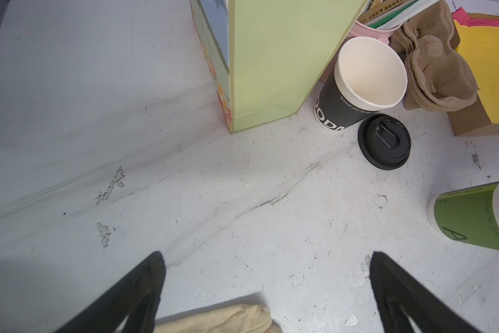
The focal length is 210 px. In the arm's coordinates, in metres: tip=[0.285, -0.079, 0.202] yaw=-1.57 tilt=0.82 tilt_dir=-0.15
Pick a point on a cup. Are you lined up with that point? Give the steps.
Cup: at (470, 217)
Where the gripper would land, going straight down: (245, 240)
Offset right in the image ≈ 0.282 m
Offset up in the image ≈ 0.023 m
Image right, in the arm's axes = (cos(yaw), sin(yaw)) = (cos(-1.57), sin(-1.57)) = (0.001, -1.000)
Image up, in the arm's axes = (-sin(yaw), cos(yaw)) = (1.000, 0.001)
Move = offset right × image right + offset up × image up = 0.282 × (0.001, -1.000) + 0.023 × (1.000, 0.001) = (0.023, -0.282) m
Target = tip + move = (0.285, -0.079) + (0.023, -0.282) = (0.308, -0.361) m
Distance to move = √(0.023² + (-0.282)²) = 0.283 m
Lined up (within 0.02 m)? 0.283 ≥ 0.02, so no
